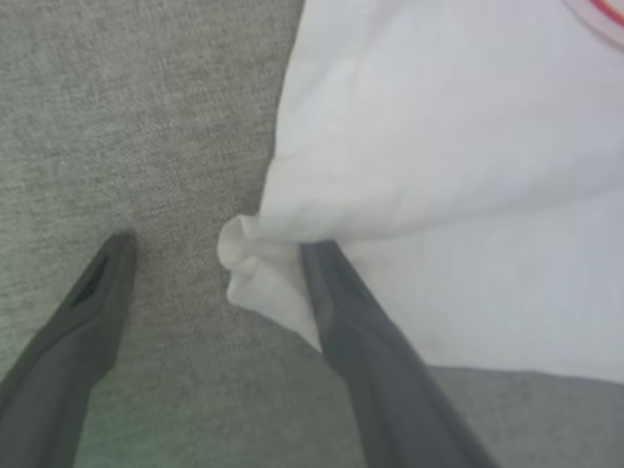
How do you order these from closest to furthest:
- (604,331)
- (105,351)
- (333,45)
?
(105,351) < (333,45) < (604,331)

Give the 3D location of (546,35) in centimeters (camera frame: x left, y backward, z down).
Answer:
(-5.9, -11.5, -5.0)

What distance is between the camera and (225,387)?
0.315 feet

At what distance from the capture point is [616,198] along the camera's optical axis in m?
0.12

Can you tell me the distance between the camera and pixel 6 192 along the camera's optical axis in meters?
0.08

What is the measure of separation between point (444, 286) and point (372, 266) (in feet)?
0.06

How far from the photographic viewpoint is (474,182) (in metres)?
0.10

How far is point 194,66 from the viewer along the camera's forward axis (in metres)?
0.09

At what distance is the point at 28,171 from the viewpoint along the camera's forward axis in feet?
0.27

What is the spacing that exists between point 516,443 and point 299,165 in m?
0.09

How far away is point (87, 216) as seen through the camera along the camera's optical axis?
3.37 inches

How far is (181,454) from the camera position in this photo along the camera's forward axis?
0.309 feet

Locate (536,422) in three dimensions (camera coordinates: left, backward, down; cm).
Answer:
(-5.6, -11.9, 4.8)

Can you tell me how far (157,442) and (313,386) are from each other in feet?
0.12

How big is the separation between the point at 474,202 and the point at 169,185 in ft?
0.23

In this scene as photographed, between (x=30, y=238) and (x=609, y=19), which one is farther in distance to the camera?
(x=609, y=19)

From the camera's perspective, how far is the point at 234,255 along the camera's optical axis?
0.309 feet

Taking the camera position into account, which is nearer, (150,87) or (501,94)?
(150,87)

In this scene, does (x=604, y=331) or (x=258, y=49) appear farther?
(x=604, y=331)

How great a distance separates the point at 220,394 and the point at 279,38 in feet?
0.27

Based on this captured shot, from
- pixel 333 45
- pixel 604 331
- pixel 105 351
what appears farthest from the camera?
pixel 604 331

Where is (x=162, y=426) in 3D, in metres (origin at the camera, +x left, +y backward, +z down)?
(0.033, -0.093, 0.043)

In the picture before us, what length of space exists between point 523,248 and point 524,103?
1.40 inches
